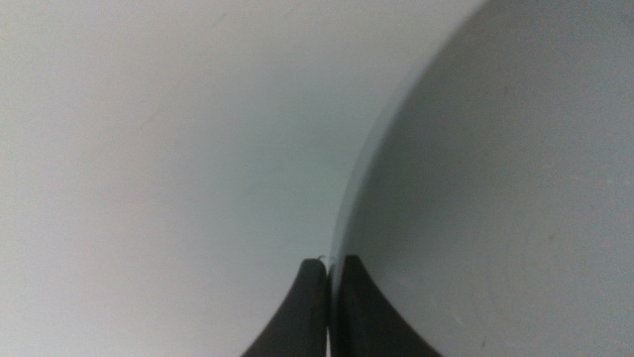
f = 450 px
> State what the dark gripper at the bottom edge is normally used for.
Grasping and holding objects
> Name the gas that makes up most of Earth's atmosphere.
Nitrogen
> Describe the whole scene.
A large, smooth grey shape with a curved, lighter rim fills the right side of the view. To its left is a plain, pale surface with soft shading. The dark, pointed tips of a gripper reach in from the bottom edge, meeting near the rim.
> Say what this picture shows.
A blurry close-up shows a large, smooth grey object with a curved edge against a pale surface, with dark gripper tips at the bottom.
> How far back from the lens is the spot at column 288, row 183, in centimeters? No need to be exact.
About 21 centimeters.
> I'd like the distance from the camera to the spot at column 582, row 275. [centimeters] No need to be exact.
About 17 centimeters.
> I want to know how far the point at column 495, row 198 is from the camera. [centimeters] No need to be exact.
About 15 centimeters.
> Determine the distance from the spot at column 621, row 328 to the point at column 495, row 198. [centimeters] No need to be exact.
About 9 centimeters.
